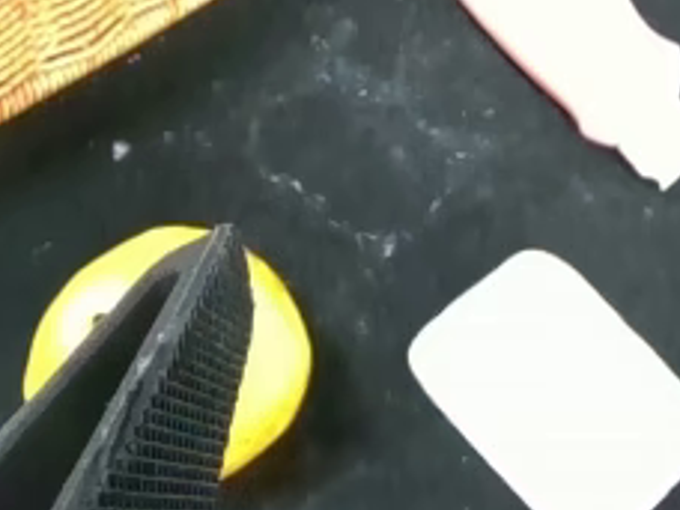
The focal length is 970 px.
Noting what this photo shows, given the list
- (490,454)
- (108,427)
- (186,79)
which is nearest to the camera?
(108,427)

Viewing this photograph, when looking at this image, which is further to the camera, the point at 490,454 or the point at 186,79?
the point at 186,79

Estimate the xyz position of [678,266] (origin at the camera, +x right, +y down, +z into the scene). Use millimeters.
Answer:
(119, 4, 325)

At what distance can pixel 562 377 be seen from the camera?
0.294 meters

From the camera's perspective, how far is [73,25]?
1.048 feet

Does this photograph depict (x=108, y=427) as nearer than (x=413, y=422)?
Yes

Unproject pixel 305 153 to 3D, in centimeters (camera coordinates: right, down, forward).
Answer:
(-1.0, -3.4, 33.4)

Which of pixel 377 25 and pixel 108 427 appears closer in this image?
pixel 108 427

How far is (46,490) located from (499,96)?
0.287 metres

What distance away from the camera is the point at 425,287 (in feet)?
1.035

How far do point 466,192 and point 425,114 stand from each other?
34 millimetres

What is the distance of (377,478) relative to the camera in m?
0.289

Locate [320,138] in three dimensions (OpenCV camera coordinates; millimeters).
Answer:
(-5, -39, 337)

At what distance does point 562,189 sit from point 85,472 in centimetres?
27.1

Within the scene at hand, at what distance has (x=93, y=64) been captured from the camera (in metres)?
0.339

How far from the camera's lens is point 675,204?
336mm

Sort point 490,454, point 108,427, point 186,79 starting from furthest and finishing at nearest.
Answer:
1. point 186,79
2. point 490,454
3. point 108,427

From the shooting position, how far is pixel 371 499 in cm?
28.6

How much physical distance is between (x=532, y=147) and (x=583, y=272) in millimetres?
51

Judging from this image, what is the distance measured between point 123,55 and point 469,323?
0.150 m

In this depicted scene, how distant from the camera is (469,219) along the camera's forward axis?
0.328 metres

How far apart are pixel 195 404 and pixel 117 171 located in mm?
229

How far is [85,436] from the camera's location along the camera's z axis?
94 mm
